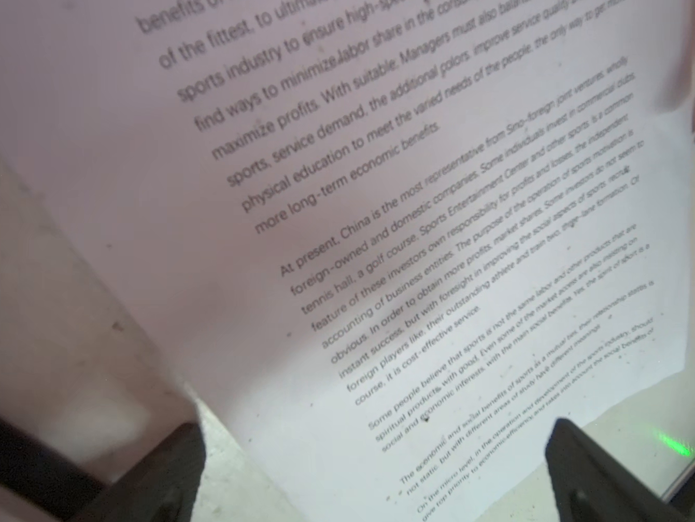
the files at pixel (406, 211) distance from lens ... 10.4 centimeters
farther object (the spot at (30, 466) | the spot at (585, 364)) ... the spot at (585, 364)
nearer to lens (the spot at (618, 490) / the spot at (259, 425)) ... the spot at (618, 490)
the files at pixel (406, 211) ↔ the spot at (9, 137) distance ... 8.9 centimeters
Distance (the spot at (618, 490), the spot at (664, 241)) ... 14.3 centimeters
